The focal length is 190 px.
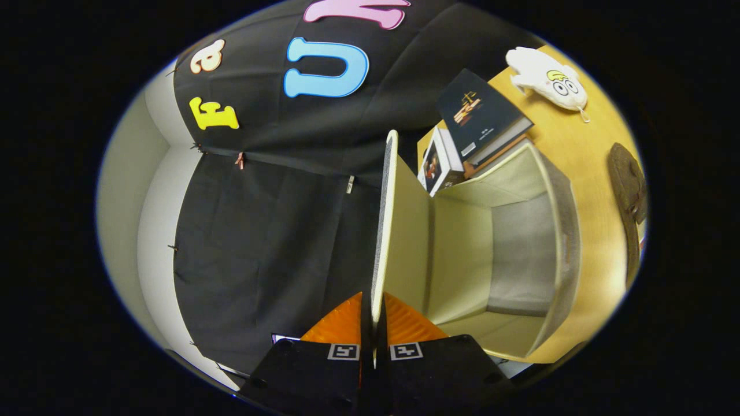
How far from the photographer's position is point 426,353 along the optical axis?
0.055 meters

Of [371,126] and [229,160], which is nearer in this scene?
[371,126]

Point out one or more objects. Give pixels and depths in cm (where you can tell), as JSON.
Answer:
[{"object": "black cloth wall", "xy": [271, 230], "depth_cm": 89.0}, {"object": "pale cover", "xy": [439, 166], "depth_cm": 45.2}, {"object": "dark hardcover book", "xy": [483, 112], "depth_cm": 26.6}, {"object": "wooden desk", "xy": [596, 174]}, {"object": "storage box", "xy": [555, 230]}]

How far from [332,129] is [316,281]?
0.865 metres

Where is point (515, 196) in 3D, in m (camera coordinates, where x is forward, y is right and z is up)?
(0.257, 0.237, 0.036)

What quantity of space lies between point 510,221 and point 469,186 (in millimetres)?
135

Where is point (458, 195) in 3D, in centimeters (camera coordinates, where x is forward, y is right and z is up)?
(28.5, 13.5, 3.8)

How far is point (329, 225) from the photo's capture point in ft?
3.293

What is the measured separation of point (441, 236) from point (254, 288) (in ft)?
3.199

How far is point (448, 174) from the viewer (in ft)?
1.290

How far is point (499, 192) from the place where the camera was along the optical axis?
25.4 cm

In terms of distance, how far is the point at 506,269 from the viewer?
279 millimetres

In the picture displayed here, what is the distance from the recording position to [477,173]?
1.084 feet

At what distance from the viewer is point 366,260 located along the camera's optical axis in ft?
3.309

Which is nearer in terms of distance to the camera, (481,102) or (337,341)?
(337,341)

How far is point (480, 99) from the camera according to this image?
0.877 feet

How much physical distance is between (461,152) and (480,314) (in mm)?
365

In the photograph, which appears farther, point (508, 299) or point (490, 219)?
point (490, 219)
